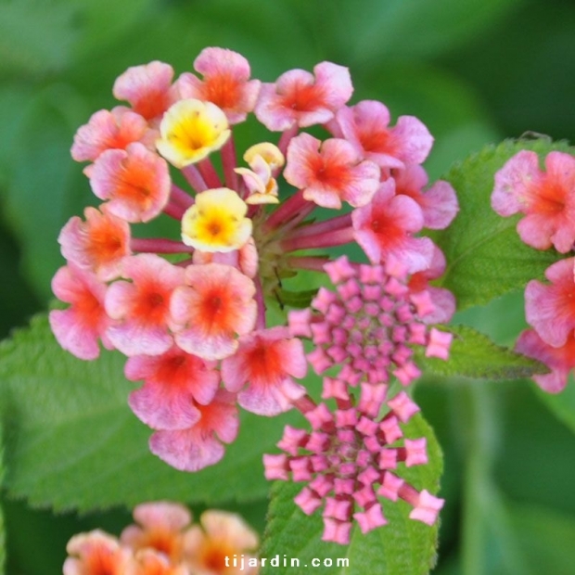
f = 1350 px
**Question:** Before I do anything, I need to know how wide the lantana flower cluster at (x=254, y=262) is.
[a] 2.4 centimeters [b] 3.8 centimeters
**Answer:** b

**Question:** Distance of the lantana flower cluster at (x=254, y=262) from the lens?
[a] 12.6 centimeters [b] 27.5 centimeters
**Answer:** a

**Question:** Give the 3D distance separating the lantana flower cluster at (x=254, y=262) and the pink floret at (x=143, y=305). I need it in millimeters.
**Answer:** 12 millimeters

